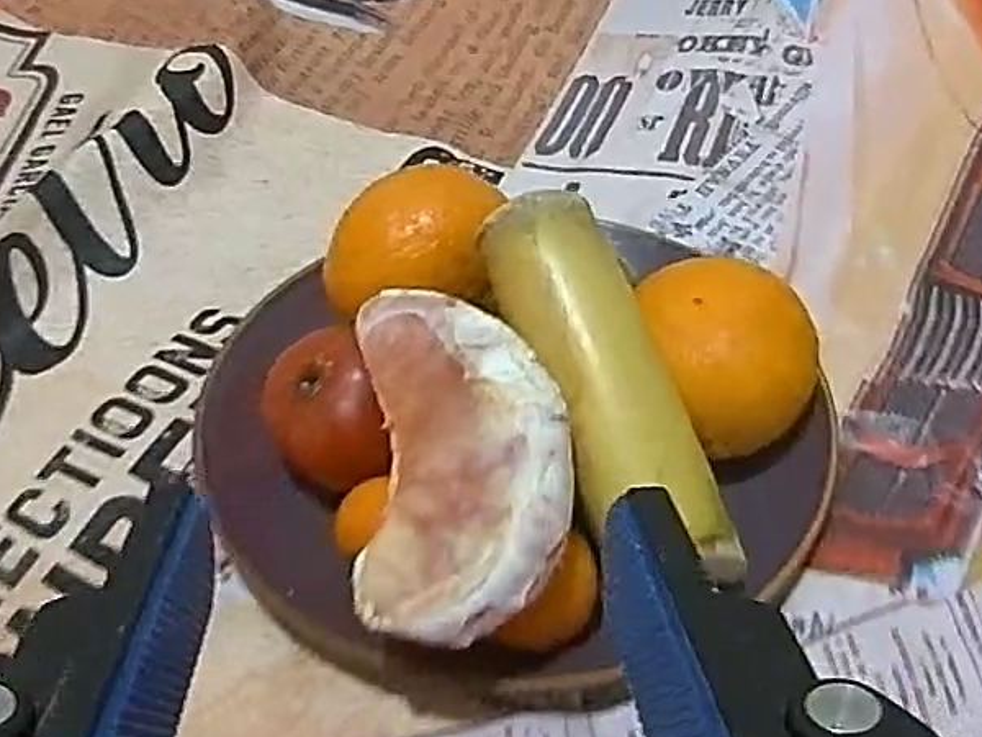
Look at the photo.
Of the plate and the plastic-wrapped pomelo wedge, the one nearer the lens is the plastic-wrapped pomelo wedge.
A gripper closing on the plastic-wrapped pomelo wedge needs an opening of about 4.3 centimeters.
